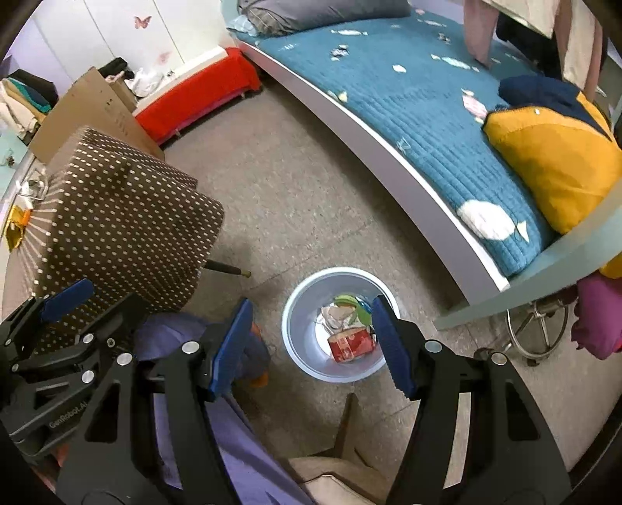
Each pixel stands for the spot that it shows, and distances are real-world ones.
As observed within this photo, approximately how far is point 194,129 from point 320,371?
61.23 inches

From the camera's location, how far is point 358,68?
0.570 meters

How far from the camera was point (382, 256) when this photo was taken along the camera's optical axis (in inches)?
30.24

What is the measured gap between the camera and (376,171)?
563 millimetres

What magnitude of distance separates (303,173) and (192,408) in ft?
3.215

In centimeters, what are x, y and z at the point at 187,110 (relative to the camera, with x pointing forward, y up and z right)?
(117.2, 79.5, -77.2)

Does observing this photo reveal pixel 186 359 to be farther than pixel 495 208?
No

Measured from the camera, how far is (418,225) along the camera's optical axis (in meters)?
0.496

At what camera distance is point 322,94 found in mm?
579

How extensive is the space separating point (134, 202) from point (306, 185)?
2.468 ft

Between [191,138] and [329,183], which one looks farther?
[191,138]

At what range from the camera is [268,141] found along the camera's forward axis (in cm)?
110.5

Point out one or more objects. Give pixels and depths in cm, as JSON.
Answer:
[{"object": "pale blue round bin", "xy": [303, 311], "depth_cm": 58.7}, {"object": "red packet", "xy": [350, 344], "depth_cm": 59.8}]

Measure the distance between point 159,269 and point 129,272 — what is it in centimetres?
5.8

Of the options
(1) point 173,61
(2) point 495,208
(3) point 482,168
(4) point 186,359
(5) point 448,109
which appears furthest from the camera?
(1) point 173,61

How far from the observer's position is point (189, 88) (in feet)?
3.479

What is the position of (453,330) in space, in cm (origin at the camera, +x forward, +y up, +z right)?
(61.9, -28.5, 43.9)

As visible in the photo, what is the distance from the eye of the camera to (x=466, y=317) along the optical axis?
43.2 cm
